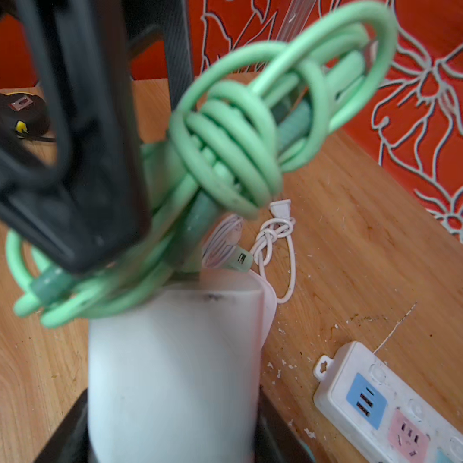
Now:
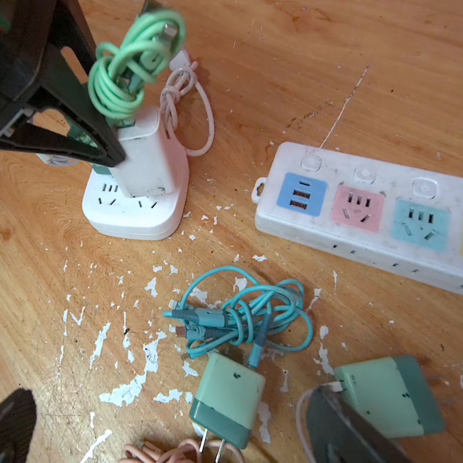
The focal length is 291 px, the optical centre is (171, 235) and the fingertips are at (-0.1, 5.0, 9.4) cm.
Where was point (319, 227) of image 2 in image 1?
[376, 441]
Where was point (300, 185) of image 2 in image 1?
[367, 391]
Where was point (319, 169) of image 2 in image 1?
[382, 384]
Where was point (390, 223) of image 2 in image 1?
out of view
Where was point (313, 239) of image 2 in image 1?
[365, 446]
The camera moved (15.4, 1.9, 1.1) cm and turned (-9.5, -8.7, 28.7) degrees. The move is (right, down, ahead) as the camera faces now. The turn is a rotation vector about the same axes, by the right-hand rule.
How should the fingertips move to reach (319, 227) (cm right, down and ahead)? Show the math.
Match in image 1: (376, 441)
Lens distortion: small
With the camera's turn undone = (376, 441) rotated by (9.5, 8.7, -28.7) degrees = (502, 263)
Disparity in x = 502 − 319 = 183 px
Pixels from centre = 502 − 171 = 331 px
Depth = (focal length × move right − pixels from centre × move ahead) ÷ disparity = (291 × 15.4 − 331 × 1.1) ÷ 183 = (4481.4 − 364.1) ÷ 183 = 4117.3 ÷ 183 = 22.5 cm
Right of the camera = (x − centre x) × depth ÷ focal length = (319 − 171) × 22.5 ÷ 291 = 11.4 cm
Down from the camera = (y − centre y) × depth ÷ focal length = (227 − 235) × 22.5 ÷ 291 = -0.6 cm
Offset = (right, down, depth) − fingertips = (11.4, -0.6, 22.5) − (-0.1, 5.0, 9.4) = (11.5, -5.6, 13.1) cm
Would the fingertips close on that exact spot? no
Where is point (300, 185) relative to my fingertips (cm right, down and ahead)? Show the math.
Match in image 1: (367, 391)
Lens distortion: small
With the camera's turn undone = (367, 391) rotated by (9.5, 8.7, -28.7) degrees = (473, 221)
Disparity in x = 473 − 300 = 173 px
Pixels from centre = 473 − 171 = 302 px
Depth = (focal length × move right − pixels from centre × move ahead) ÷ disparity = (291 × 15.4 − 302 × 1.1) ÷ 173 = (4481.4 − 332.2) ÷ 173 = 4149.2 ÷ 173 = 24.0 cm
Right of the camera ≈ 10.8 cm
Down from the camera ≈ -3.9 cm
Offset = (right, down, depth) − fingertips = (10.8, -3.9, 24.0) − (-0.1, 5.0, 9.4) = (10.9, -8.9, 14.6) cm
Would the fingertips close on that exact spot? no
